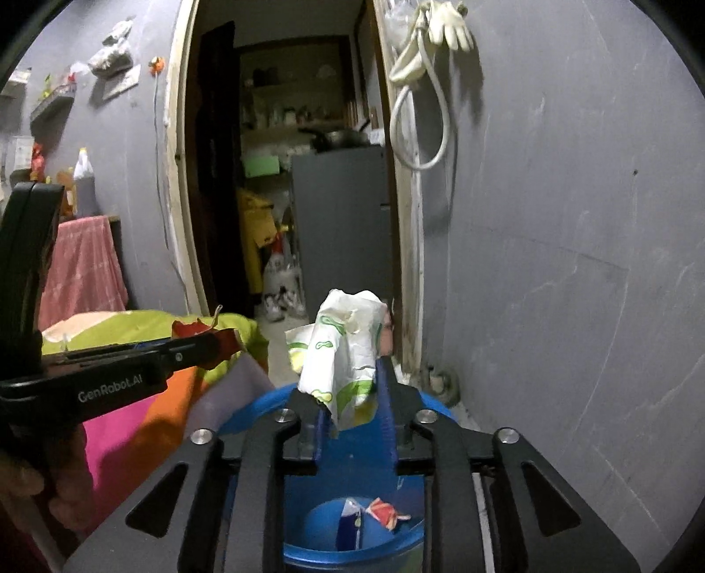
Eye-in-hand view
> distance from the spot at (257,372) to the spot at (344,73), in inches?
~85.2 in
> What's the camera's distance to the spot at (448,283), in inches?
33.1 in, roughly.
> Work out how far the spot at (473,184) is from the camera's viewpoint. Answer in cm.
The depth is 61.0 cm.
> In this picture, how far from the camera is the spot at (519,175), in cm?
Looks like 43.2 cm.
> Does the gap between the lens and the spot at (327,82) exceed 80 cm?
Yes
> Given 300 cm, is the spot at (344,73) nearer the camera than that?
Yes
